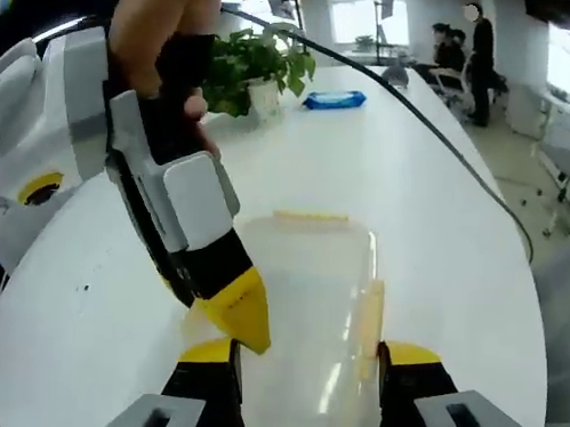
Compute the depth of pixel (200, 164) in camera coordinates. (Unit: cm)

7.8 cm.

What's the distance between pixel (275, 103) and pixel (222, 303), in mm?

572 mm.

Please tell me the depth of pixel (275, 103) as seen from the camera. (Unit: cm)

56.9 cm.

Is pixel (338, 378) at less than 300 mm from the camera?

Yes.

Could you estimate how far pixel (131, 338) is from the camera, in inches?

8.0 in.

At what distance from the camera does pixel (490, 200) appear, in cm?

25.8 cm.

